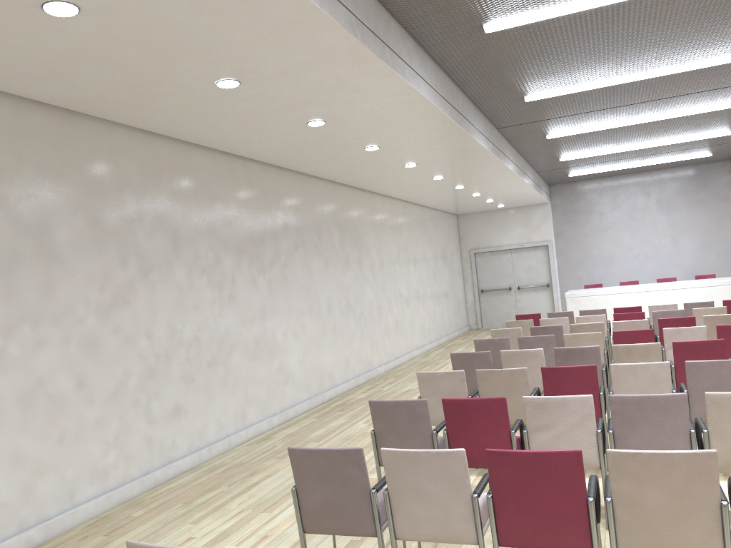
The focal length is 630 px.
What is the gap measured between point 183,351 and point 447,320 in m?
11.1

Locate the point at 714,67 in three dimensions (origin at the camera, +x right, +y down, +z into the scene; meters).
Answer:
(4.38, -2.60, 7.94)

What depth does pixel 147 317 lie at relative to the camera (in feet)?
20.5

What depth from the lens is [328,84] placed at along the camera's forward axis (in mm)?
5532

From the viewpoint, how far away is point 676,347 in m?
6.10

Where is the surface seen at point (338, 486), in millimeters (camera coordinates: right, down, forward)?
(-148, 1137, 3400)

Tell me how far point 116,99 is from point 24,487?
3.20 metres

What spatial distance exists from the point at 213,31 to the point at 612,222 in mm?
15591

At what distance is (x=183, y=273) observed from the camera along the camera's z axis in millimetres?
6849

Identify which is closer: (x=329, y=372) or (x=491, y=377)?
(x=491, y=377)

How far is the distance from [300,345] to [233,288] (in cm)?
182

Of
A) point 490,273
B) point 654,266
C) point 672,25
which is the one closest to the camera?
point 672,25

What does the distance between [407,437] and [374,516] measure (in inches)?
47.8

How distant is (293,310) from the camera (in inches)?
357

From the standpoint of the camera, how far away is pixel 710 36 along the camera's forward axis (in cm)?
677

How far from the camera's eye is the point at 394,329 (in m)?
13.0

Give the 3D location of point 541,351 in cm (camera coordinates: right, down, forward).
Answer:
(182, 79, 654)

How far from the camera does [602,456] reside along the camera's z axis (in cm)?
410

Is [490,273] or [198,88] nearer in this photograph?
[198,88]

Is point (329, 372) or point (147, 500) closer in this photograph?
point (147, 500)

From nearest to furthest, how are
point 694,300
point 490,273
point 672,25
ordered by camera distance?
point 672,25 < point 694,300 < point 490,273

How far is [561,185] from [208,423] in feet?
45.8

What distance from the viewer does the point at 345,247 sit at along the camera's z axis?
11046 millimetres
